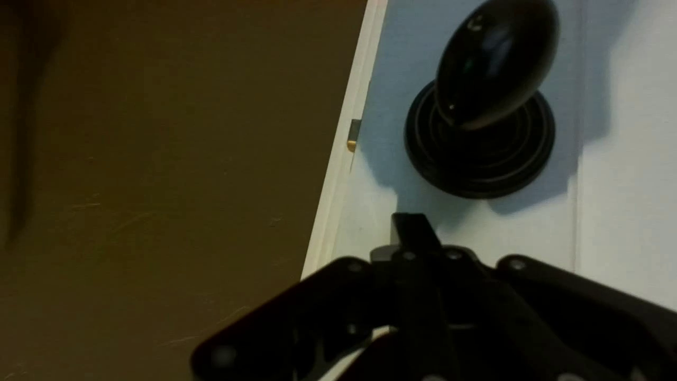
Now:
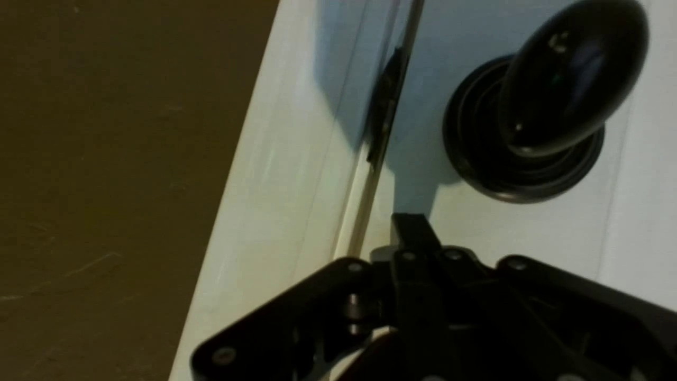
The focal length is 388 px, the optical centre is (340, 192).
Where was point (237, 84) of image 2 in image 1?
[310, 197]
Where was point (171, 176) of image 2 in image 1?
[273, 257]
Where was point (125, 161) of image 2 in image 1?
[248, 250]
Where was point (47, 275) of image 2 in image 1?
[205, 324]
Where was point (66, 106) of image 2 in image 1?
[216, 222]
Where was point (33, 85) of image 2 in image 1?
[198, 213]
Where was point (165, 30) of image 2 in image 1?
[268, 172]
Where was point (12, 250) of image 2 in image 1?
[186, 310]
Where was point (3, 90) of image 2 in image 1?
[183, 217]
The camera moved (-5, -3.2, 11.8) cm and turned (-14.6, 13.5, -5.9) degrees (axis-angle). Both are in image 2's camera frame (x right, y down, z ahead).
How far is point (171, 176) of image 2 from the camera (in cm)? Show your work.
In image 1: (273, 257)
Lens distortion: small
Without the rotation = (273, 257) rotated by (14.6, -13.5, 5.9) degrees = (172, 146)
Parallax in y = 146 - 176 = -30 px
Pixels from centre = 146 - 192 = -46 px
Depth = (focal length * move down - pixels from centre * move ahead) / parallax = (388 * (-3.2) - (-46) * 11.8) / (-30) = (-1241.6 - (-542.8)) / (-30) = -698.8 / (-30) = 23.3 cm
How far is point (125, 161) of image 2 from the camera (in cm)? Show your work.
In image 1: (248, 250)
Lens distortion: small
Without the rotation = (248, 250) rotated by (14.6, -13.5, 5.9) degrees = (143, 135)
Parallax in y = 135 - 161 = -26 px
Pixels from centre = 135 - 192 = -57 px
Depth = (focal length * move down - pixels from centre * move ahead) / parallax = (388 * (-3.2) - (-57) * 11.8) / (-26) = (-1241.6 - (-672.6)) / (-26) = -569 / (-26) = 21.9 cm
